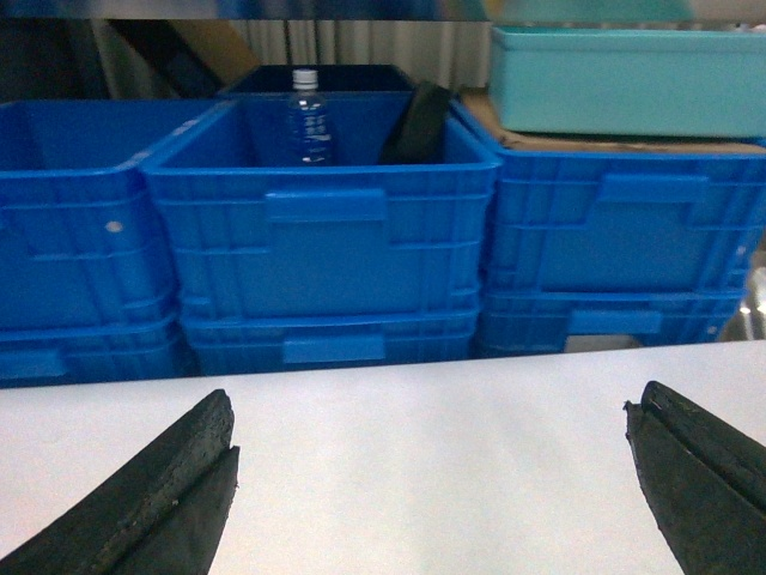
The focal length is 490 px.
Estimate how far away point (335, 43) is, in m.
1.73
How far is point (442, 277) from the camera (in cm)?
48.4
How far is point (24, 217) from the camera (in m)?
0.41
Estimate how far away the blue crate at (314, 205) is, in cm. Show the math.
Physical size ≈ 29.3 cm
Edge pixels: (161, 210), (487, 200)
Size in the image = √((487 - 161)² + (210 - 200)²) = 326 px
Depth = focal length × physical size / size in the image = 490 × 29.3 / 326 = 44.0 cm
